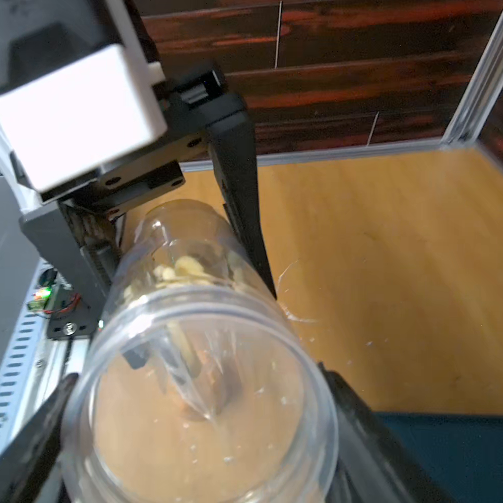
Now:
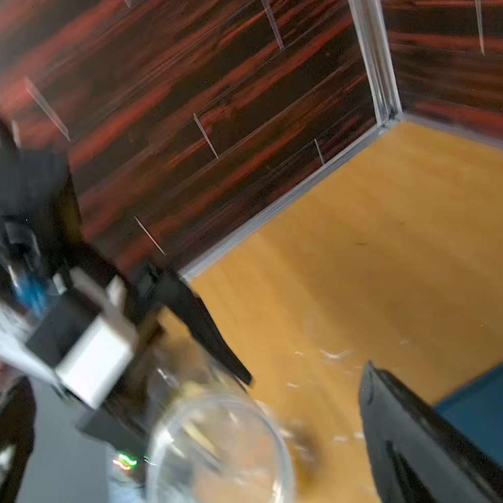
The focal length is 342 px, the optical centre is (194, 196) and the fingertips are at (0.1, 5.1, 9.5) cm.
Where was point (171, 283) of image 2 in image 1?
[234, 105]
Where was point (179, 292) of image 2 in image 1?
[240, 123]
